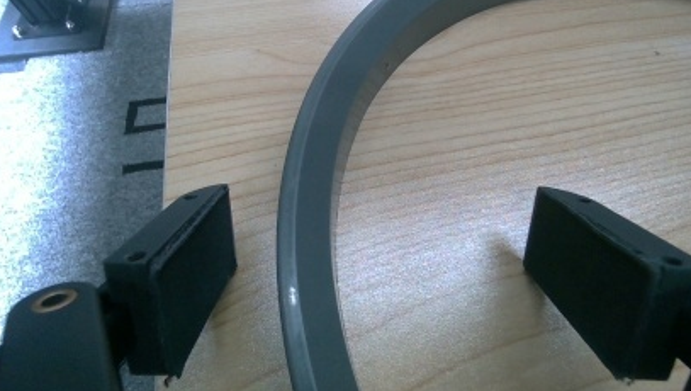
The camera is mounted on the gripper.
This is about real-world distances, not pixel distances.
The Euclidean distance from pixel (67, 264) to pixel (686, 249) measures 91.8 centimeters.
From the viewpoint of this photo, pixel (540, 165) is 11.8 centimeters away.
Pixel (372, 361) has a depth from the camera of 9.3 centimeters.
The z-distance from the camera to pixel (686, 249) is 10.6 centimeters.
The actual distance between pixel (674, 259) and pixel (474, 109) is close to 8.0 centimeters.
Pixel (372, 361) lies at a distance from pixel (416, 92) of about 9.0 centimeters.
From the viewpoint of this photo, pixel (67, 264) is 73.6 centimeters away.
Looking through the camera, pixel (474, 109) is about 12.9 centimeters away.
